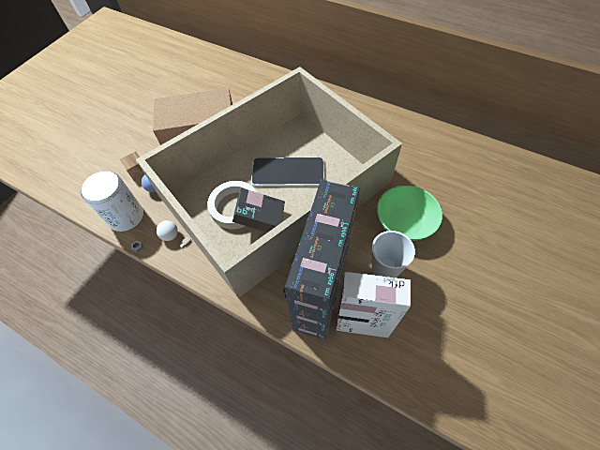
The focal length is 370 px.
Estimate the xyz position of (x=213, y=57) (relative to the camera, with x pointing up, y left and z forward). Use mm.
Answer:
(468, 242, 1029)

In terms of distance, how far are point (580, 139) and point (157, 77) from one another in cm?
104.3

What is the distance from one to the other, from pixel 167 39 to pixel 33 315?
3.459 feet

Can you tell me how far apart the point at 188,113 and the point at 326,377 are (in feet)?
2.879

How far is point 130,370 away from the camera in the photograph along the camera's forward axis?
1.202m

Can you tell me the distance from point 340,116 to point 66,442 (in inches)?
31.85

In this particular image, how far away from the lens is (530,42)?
1988 mm

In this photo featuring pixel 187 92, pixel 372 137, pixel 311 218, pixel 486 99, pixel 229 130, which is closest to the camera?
pixel 311 218

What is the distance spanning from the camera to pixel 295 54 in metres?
1.034

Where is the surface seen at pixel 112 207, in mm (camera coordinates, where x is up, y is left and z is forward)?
(32, 345, 680)

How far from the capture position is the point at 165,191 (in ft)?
2.131

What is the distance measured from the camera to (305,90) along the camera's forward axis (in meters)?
0.826

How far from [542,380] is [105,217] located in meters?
0.808

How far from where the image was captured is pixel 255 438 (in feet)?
3.587

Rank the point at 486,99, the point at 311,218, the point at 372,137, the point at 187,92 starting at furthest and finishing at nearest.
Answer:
the point at 187,92 > the point at 486,99 > the point at 372,137 > the point at 311,218

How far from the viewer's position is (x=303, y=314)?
0.536 meters

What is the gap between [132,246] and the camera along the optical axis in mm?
722

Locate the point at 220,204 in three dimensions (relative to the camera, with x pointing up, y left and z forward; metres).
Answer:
(0.042, 0.166, 0.773)

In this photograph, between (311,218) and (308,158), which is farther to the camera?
(308,158)

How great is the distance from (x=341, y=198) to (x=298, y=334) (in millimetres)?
259

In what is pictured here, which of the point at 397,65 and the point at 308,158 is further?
the point at 397,65

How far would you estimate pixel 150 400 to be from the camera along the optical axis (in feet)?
3.789

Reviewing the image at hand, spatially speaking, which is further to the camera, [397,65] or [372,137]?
[397,65]
